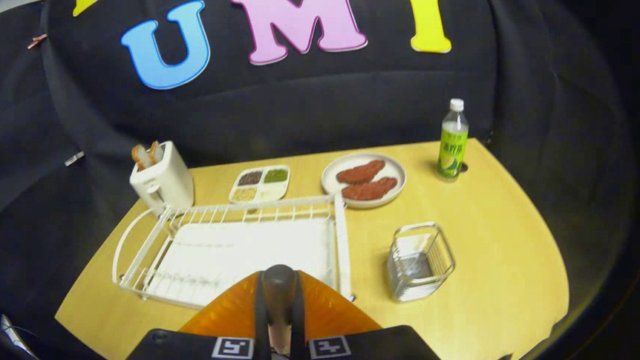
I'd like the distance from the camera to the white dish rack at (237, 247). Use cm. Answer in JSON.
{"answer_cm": 45.3}

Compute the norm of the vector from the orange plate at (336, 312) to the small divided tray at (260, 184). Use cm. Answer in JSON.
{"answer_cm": 55.8}

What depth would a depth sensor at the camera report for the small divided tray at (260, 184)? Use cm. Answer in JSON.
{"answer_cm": 62.2}

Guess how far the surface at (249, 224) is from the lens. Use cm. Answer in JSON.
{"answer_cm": 50.7}

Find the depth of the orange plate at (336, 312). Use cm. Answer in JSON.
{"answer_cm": 9.2}

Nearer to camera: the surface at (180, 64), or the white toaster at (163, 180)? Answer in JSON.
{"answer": "white toaster at (163, 180)"}

